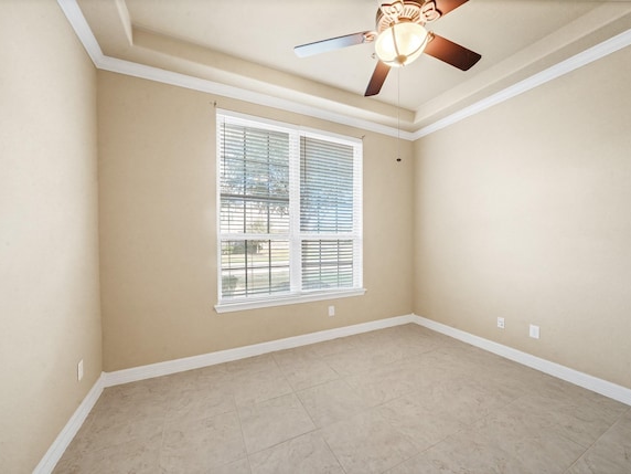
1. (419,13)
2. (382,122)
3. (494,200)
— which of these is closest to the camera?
(419,13)

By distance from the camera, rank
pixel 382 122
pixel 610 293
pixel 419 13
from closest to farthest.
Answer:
pixel 419 13 < pixel 610 293 < pixel 382 122

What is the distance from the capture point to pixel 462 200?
321 centimetres

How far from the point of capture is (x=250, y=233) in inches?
117

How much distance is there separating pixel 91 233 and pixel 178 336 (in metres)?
1.17

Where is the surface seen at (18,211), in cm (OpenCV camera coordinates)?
(-145, -13, 138)

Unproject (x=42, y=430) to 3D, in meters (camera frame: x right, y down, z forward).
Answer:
(-1.47, 1.05, 1.52)

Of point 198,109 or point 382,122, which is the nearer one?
point 198,109

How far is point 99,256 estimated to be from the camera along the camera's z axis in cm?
238

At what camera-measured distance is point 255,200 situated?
2.99m

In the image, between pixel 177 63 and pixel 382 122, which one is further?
pixel 382 122

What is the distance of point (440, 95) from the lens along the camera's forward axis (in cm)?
317

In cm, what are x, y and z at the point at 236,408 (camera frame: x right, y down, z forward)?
(-59, 131, 205)

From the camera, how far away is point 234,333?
285 centimetres

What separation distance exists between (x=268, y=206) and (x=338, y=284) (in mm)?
1377

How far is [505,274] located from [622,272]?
0.89 m

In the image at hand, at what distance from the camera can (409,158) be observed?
3.92 m

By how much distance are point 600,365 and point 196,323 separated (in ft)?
11.9

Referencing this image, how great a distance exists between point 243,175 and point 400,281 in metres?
2.64

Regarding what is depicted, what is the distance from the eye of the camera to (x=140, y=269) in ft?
8.19

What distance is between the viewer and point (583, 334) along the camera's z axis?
2.16m

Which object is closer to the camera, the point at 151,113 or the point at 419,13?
the point at 419,13

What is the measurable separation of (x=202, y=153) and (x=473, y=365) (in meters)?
3.49
